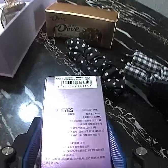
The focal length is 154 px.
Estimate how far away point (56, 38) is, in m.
0.23
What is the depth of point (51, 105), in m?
0.12
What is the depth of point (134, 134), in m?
0.14
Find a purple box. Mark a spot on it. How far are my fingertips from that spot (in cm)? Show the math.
Where the fingertips would meet: at (72, 121), depth ≈ 13.1 cm
Purple box: at (74, 127), depth ≈ 11.1 cm
Ahead = object depth - fingertip depth = 11.1 - 13.1 = -2.0 cm
Right of the fingertips ≈ 0.2 cm
Down from the fingertips ≈ -0.1 cm
Total distance = √(ahead² + right² + down²) = √((-2.0)² + 0.2² + (-0.1)²) = 2.0 cm
